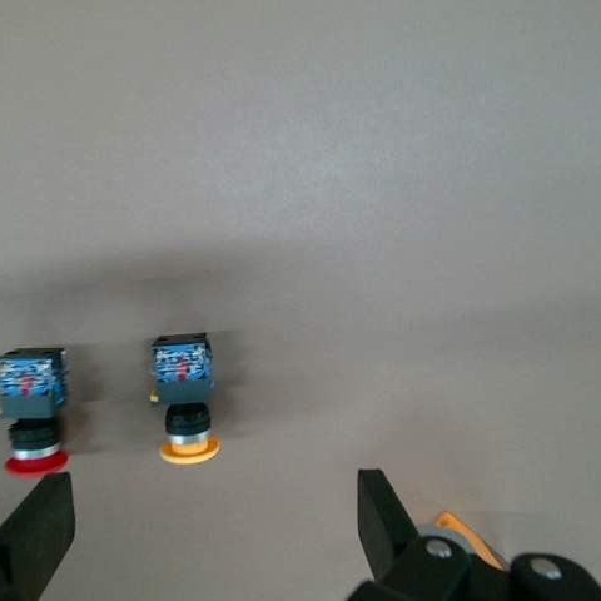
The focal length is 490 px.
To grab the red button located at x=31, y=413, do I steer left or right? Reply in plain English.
The red button located at x=31, y=413 lies to the gripper's left.
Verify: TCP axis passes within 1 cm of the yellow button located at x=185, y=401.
no
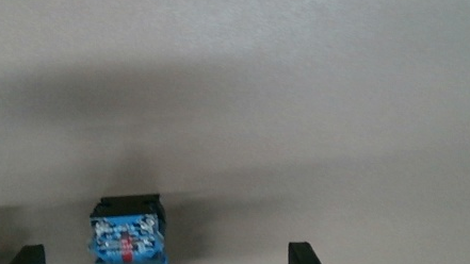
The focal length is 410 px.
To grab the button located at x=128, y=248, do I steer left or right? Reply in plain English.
The button located at x=128, y=248 lies to the gripper's left.
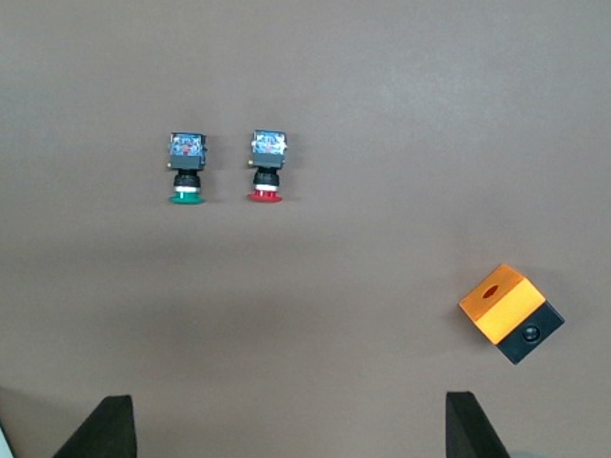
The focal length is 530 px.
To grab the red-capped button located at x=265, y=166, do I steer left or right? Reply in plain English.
The red-capped button located at x=265, y=166 lies to the gripper's left.
